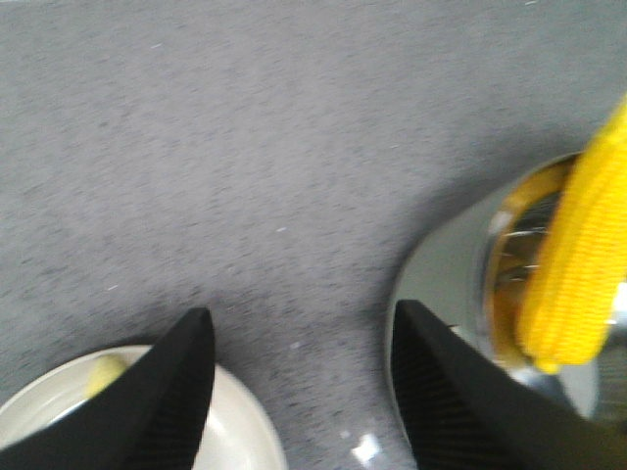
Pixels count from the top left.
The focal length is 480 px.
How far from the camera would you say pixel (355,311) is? Around 38.7 cm
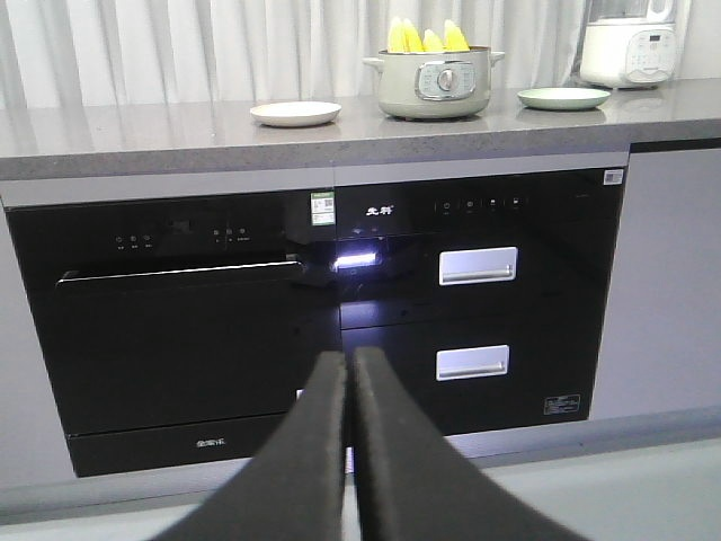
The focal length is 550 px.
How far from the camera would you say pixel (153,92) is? Around 156.5 cm
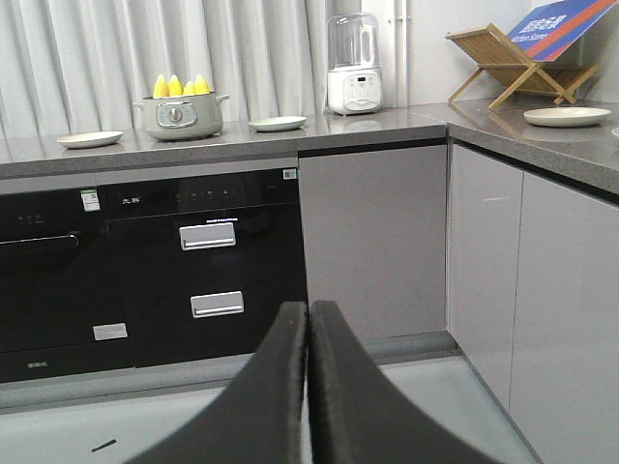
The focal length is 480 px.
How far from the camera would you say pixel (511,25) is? Around 200.6 cm
